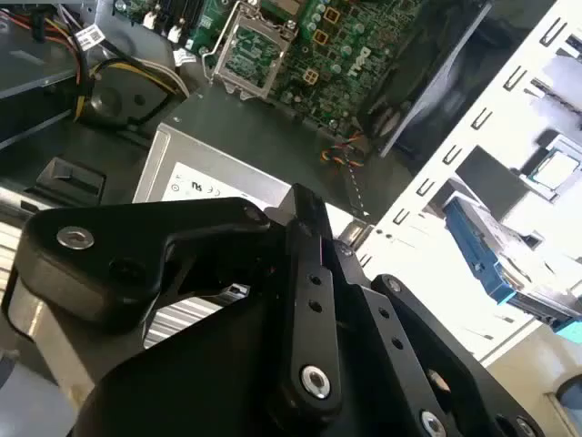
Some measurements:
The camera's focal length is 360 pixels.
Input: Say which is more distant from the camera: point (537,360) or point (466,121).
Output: Between point (537,360) and point (466,121), the one lying at greater depth is point (537,360).
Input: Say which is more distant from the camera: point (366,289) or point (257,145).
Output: Between point (366,289) and point (257,145), the one lying at greater depth is point (257,145).
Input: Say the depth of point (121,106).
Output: Point (121,106) is at a depth of 34.4 centimeters.
